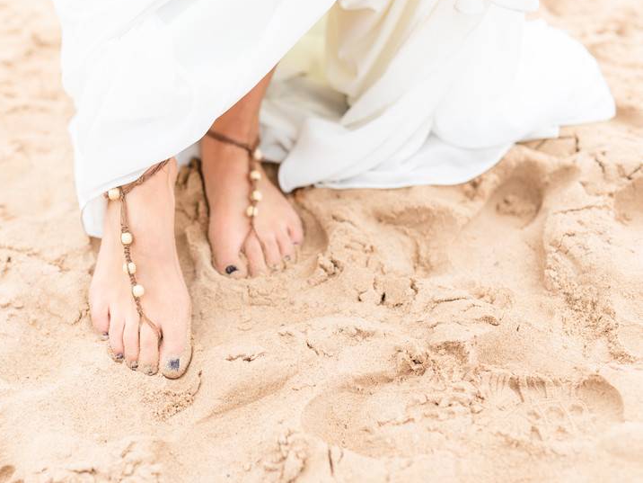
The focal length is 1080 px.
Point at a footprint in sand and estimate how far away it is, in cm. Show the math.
Position in the image: (458, 410)
Opposite edges: (302, 418), (622, 405)
Span in the image = sqrt((622 - 302)^2 + (418 - 405)^2) = 320 px
Physical span: about 26.2 cm
Distance from the camera = focal length * physical span / span in the image = 1080 * 26.2 / 320 = 88.4 cm
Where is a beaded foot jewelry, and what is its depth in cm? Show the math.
Position in the image: (129, 240)
Opposite edges: (129, 184), (158, 339)
Span in the image = sqrt((158 - 129)^2 + (339 - 184)^2) = 158 px
Physical span: about 14.4 cm
Distance from the camera = focal length * physical span / span in the image = 1080 * 14.4 / 158 = 98.4 cm
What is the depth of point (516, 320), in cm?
94.6
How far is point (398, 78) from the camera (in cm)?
109.8
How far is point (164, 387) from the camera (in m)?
0.931
